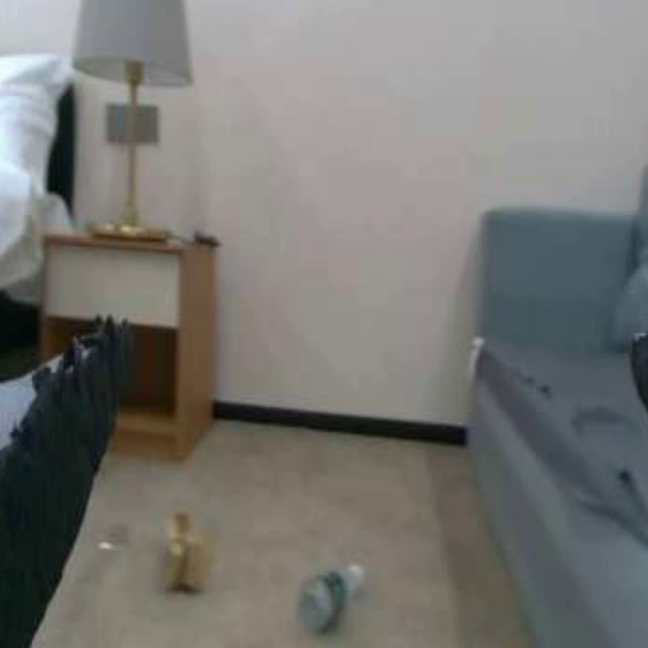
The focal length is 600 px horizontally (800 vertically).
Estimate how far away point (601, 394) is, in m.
1.010
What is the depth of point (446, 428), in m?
1.973
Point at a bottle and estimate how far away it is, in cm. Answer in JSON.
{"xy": [326, 594], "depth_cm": 99.7}
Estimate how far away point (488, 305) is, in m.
1.769
